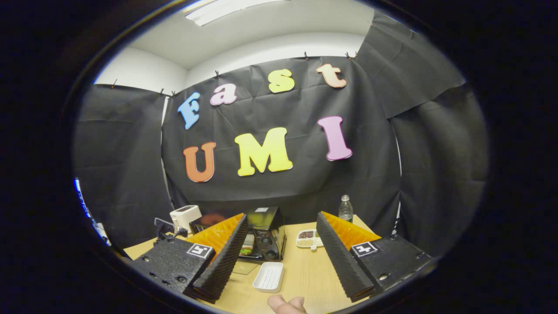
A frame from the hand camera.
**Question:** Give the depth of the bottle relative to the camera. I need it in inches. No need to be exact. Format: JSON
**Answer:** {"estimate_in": 19}

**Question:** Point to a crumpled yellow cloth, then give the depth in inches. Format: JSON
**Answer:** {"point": null, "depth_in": null}

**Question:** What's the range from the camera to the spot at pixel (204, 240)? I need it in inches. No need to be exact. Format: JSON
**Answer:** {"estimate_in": 3}

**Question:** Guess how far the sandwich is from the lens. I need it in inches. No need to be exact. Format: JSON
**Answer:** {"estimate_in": null}

